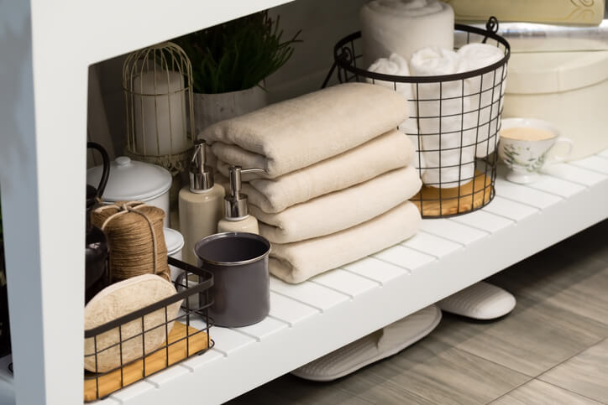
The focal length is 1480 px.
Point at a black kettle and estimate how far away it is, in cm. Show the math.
Location: (95, 234)
Endpoints: (88, 301), (98, 143)
Size in the image = sqrt((98 - 88)^2 + (301 - 143)^2) = 158 px
True size ≈ 20.5 cm
Depth = focal length * true size / size in the image = 1480 * 20.5 / 158 = 192.0 cm
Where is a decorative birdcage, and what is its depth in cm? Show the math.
Location: (159, 106)
Endpoints: (154, 45), (173, 193)
Size in the image = sqrt((173 - 154)^2 + (193 - 45)^2) = 149 px
True size ≈ 22.8 cm
Depth = focal length * true size / size in the image = 1480 * 22.8 / 149 = 226.5 cm
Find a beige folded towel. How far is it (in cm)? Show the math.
Location: (306, 128)
Endpoints: (212, 150), (406, 103)
Size in the image = sqrt((406 - 212)^2 + (150 - 103)^2) = 200 px
True size ≈ 29.1 cm
Depth = focal length * true size / size in the image = 1480 * 29.1 / 200 = 215.3 cm
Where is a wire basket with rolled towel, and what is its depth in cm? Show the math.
Location: (436, 96)
Endpoints: (392, 0), (484, 205)
Size in the image = sqrt((484 - 392)^2 + (205 - 0)^2) = 225 px
True size ≈ 36.5 cm
Depth = focal length * true size / size in the image = 1480 * 36.5 / 225 = 240.1 cm
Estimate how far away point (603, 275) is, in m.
2.709
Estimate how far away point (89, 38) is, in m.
1.694
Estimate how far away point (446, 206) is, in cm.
243.3
